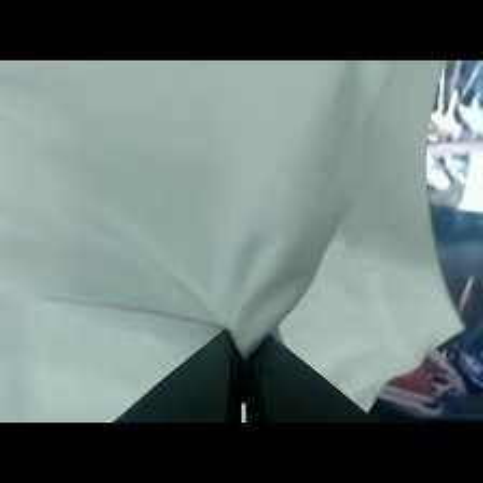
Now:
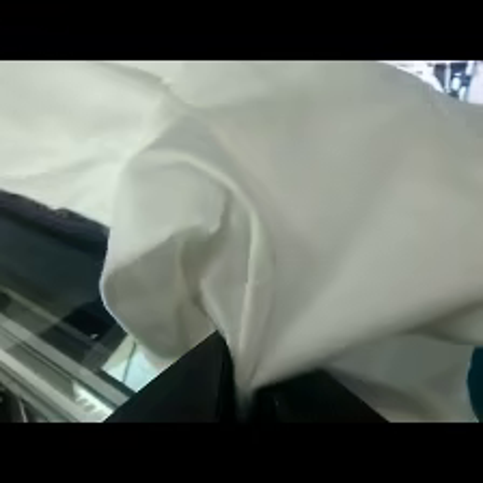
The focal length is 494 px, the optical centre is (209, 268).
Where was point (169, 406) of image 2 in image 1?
on the gripper
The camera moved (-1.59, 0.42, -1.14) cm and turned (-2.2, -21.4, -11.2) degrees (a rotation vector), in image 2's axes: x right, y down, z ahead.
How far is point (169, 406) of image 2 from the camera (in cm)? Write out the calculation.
In image 1: it moves with the camera, so can't triangulate
Estimated depth ≈ 10.6 cm
